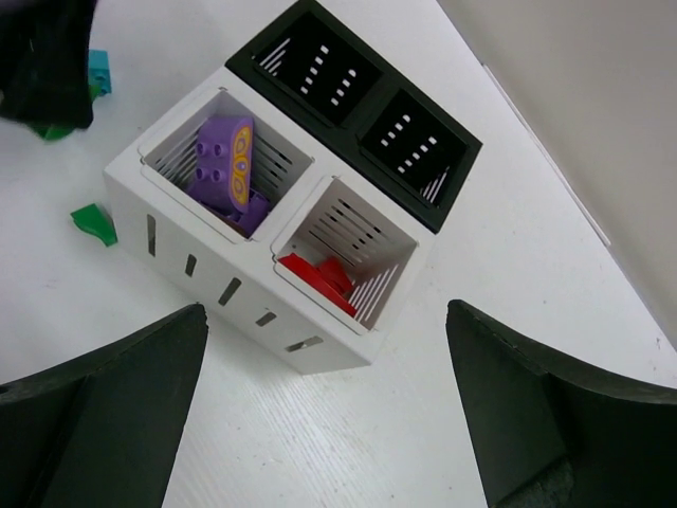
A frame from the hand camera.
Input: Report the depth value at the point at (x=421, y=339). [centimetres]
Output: 42 centimetres
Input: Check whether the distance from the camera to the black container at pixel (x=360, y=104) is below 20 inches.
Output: yes
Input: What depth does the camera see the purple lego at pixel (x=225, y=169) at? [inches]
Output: 10 inches
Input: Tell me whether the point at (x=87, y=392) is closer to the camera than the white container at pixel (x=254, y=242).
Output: yes
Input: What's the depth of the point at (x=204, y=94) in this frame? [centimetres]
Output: 26 centimetres
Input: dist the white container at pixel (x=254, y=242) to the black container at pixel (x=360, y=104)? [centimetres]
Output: 14 centimetres
